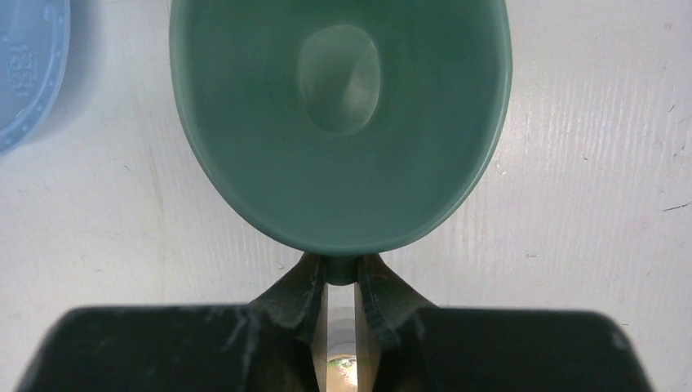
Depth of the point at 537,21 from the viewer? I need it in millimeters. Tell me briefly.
Its depth is about 141 millimetres.
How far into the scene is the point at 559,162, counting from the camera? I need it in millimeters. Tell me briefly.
It's 158 millimetres away.
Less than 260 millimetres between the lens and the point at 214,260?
yes
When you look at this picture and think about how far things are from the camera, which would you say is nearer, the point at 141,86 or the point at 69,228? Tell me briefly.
The closer one is the point at 141,86.
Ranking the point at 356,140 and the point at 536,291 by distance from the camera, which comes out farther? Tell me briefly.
My answer is the point at 536,291.
